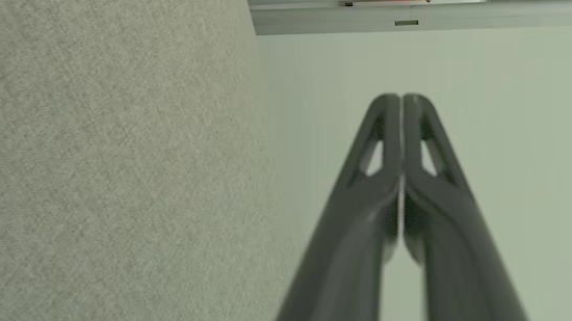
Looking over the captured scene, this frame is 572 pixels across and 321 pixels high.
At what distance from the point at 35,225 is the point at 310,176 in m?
0.732

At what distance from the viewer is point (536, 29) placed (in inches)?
26.36

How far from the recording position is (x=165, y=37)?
0.287m

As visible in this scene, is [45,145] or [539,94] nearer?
[45,145]

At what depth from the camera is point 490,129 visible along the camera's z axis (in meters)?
0.791

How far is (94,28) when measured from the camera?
9.08 inches

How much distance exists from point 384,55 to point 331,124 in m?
0.158

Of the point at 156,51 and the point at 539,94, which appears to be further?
the point at 539,94

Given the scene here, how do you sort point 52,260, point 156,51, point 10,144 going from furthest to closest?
point 156,51 > point 52,260 > point 10,144

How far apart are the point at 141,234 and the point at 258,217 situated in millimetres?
173

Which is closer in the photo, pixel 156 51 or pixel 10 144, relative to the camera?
pixel 10 144

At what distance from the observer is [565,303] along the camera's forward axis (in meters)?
1.027

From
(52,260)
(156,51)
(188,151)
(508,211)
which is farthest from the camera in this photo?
(508,211)

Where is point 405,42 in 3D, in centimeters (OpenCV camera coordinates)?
(17.5, -17.6, 72.7)

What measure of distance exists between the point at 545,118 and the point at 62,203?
0.739 meters

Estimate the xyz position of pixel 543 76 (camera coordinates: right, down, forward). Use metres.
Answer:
(0.391, -0.125, 0.713)

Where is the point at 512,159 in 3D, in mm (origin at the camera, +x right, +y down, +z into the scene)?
(383, 2, 822)

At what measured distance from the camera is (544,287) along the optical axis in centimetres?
100.6

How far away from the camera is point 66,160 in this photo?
0.220 m

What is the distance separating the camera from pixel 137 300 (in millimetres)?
274

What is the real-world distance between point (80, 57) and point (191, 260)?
5.73 inches

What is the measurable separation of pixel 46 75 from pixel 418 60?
619 mm

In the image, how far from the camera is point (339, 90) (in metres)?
0.805
